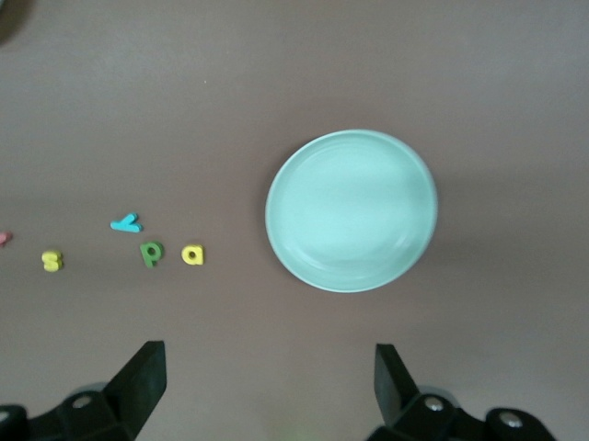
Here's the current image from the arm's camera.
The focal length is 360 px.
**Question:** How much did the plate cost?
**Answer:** I can't tell the plate's price from the photo.

**Question:** what depth is the green plate at pixel [352, 211] at
Measure in inches.
**Answer:** Close to 17.2 in.

**Question:** What's the depth of the spot at [162, 249] in this frame? Measure in inches.
**Answer:** 17.8 in from the camera.

**Question:** I'd like the distance from the camera to the spot at [468, 399]. Measure in inches.
**Answer:** The depth is 21.0 in.

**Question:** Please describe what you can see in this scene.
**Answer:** A turquoise plate sits on a plain greyish-brown surface, with a few small colourful letter-shaped pieces to its left. Two black gripper fingers reach in from the bottom of the view.

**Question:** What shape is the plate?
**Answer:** The plate is round.

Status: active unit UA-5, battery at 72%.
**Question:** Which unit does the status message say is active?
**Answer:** The active unit is UA-5.

